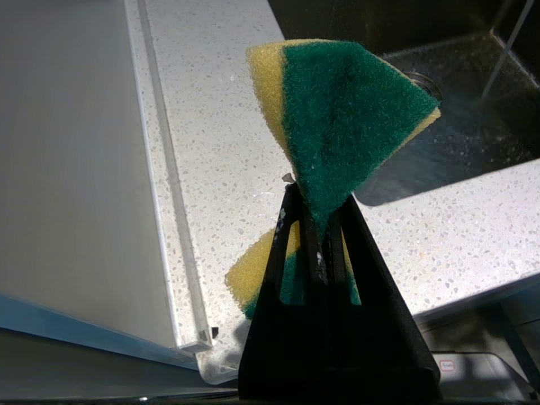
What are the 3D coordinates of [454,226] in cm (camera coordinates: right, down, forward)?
(16.5, 2.1, 31.8)

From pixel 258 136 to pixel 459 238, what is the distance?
21.9 centimetres

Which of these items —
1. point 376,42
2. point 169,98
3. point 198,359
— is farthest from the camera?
point 376,42

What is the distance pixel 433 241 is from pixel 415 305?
6.2 cm

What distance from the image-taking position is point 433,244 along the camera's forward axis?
1.026 ft

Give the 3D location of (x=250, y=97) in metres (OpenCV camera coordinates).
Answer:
(-0.022, -0.117, 0.406)

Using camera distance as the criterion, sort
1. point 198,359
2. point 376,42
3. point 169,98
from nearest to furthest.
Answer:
point 198,359 < point 169,98 < point 376,42

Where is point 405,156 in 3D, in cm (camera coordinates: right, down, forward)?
(23.3, -7.9, 61.7)

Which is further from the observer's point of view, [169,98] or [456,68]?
[456,68]

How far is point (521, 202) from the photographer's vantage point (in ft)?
1.060

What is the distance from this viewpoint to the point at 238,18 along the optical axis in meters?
0.484

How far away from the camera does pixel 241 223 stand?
1.140 ft

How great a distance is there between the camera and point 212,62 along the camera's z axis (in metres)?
0.442

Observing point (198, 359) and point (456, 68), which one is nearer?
point (198, 359)

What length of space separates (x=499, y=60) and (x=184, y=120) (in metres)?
0.668

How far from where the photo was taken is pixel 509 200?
0.325 m

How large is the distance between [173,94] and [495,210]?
0.353m

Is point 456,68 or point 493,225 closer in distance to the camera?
point 493,225

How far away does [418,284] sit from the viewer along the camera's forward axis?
299mm

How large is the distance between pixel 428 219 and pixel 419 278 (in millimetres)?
56

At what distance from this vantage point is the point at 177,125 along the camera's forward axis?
0.399 metres

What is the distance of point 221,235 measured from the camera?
0.343 meters

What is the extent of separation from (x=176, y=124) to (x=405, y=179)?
1.238 feet
